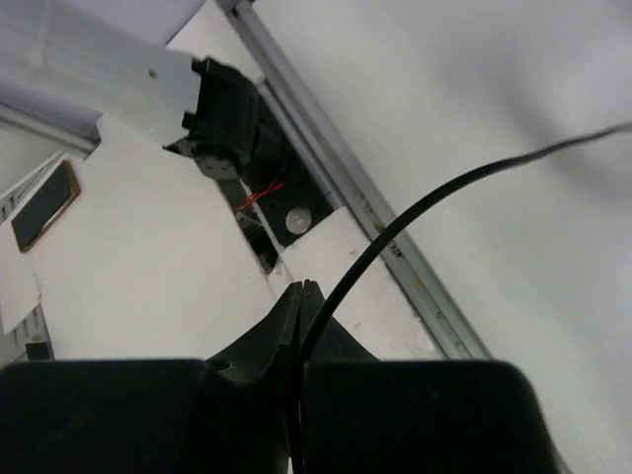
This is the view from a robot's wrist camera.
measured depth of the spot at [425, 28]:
0.390 meters
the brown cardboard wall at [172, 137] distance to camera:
not in the image
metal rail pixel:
[365, 197]
